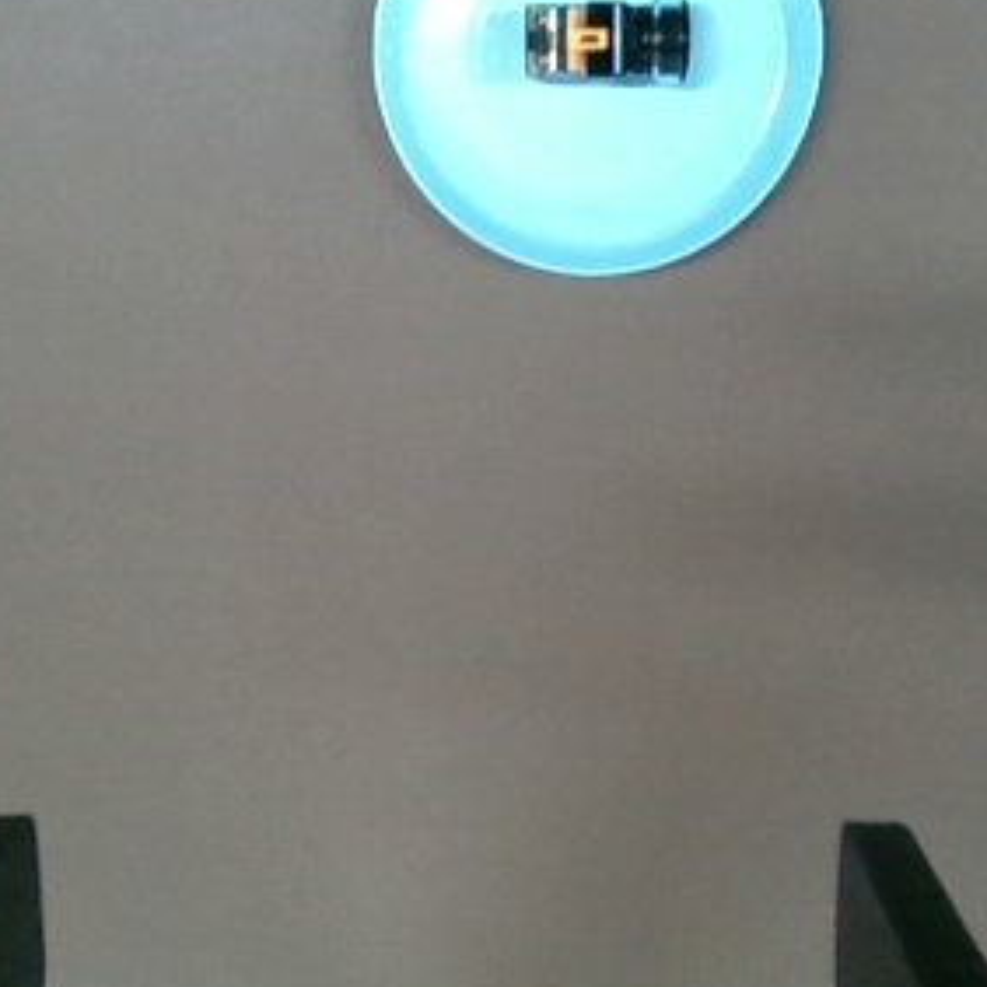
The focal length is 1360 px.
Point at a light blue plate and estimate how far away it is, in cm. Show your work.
Pixel: (610, 176)
Edge pixels: (376, 45), (820, 45)
Span in the image = 820 - 376 = 444 px
True span ≈ 18.4 cm
Depth = focal length × true span / span in the image = 1360 × 18.4 / 444 = 56.4 cm
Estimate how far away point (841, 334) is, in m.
0.59
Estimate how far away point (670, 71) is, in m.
0.55
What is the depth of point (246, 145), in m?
0.59
